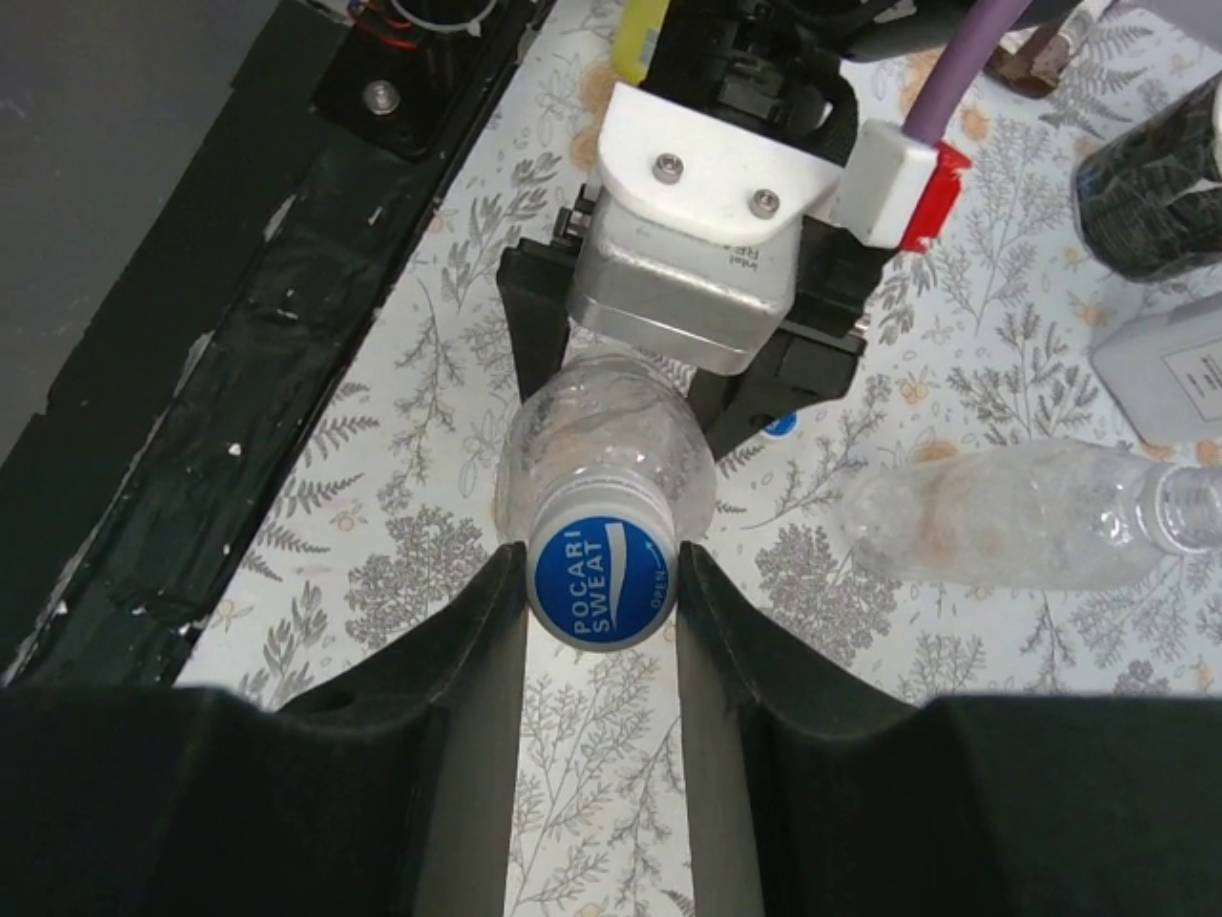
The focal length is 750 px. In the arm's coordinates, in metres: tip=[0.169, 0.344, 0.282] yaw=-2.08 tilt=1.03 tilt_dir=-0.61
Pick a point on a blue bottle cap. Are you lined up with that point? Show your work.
Blue bottle cap: at (602, 583)
Where the gripper would land if it went straight down: (604, 563)
Offset right in the image ≈ -0.002 m
Offset up in the image ≈ -0.005 m
Image right, in the arm's axes = (cos(yaw), sin(yaw)) = (cos(-2.08), sin(-2.08)) = (-0.487, -0.873)
Image up, in the arm's axes = (-sin(yaw), cos(yaw)) = (0.873, -0.487)
Move = offset right × image right + offset up × image up = -0.002 × (-0.487, -0.873) + (-0.005) × (0.873, -0.487) = (-0.003, 0.004) m
New position = tip + move = (0.169, 0.344) + (-0.003, 0.004) = (0.166, 0.348) m
Distance to move = √((-0.003)² + 0.004²) = 0.005 m
Lined up (within 0.02 m)? 0.005 < 0.02, so yes
